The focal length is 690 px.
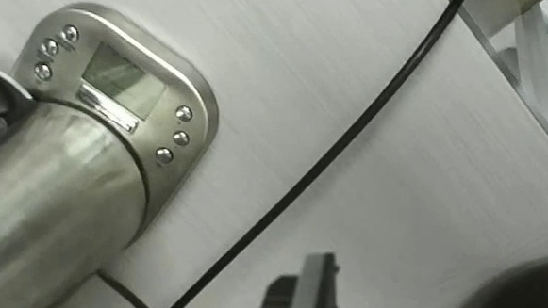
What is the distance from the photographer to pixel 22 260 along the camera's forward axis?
0.52 metres

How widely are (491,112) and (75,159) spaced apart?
34.3 centimetres

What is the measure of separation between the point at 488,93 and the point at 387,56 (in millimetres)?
87

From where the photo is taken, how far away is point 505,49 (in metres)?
0.61

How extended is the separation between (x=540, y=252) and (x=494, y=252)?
0.04 m

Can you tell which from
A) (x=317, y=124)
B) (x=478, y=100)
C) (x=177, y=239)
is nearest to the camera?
(x=478, y=100)

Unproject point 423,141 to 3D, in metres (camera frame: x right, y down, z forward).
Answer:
(0.127, -0.011, 0.579)

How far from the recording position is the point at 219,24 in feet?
1.96

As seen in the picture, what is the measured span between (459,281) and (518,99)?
0.607 ft

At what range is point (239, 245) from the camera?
2.216 feet

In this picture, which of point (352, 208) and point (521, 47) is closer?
point (352, 208)

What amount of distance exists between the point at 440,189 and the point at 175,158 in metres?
0.24

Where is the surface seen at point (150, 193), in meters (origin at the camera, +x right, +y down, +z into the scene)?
(-0.110, 0.037, 0.663)

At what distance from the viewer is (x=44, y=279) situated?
542 mm

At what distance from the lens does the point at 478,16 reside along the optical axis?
1.906 feet

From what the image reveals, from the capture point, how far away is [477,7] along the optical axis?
615 mm

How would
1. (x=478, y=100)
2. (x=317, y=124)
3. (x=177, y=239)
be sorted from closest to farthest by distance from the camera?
(x=478, y=100)
(x=317, y=124)
(x=177, y=239)

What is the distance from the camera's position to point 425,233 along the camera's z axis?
24.12 inches

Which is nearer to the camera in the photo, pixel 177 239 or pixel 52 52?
pixel 52 52

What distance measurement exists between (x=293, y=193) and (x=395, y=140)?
0.10 metres

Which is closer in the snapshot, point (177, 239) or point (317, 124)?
point (317, 124)

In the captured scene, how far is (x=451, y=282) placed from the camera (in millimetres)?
625

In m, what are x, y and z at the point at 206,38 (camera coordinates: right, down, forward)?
(-0.054, -0.096, 0.606)
